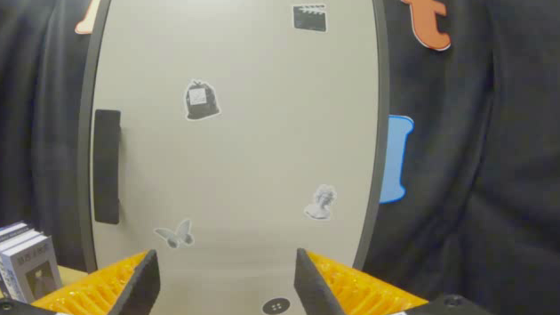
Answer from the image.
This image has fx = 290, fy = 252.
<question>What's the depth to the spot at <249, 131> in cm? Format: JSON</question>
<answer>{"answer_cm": 31.8}</answer>
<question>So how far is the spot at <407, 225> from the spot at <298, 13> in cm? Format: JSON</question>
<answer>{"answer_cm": 75.4}</answer>
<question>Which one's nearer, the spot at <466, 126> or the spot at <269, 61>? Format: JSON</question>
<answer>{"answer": "spot at <269, 61>"}</answer>
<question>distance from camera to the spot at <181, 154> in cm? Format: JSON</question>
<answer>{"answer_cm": 31.0}</answer>
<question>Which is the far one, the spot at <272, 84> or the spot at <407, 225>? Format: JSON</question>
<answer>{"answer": "spot at <407, 225>"}</answer>
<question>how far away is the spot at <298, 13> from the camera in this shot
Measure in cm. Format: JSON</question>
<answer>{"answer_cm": 31.0}</answer>
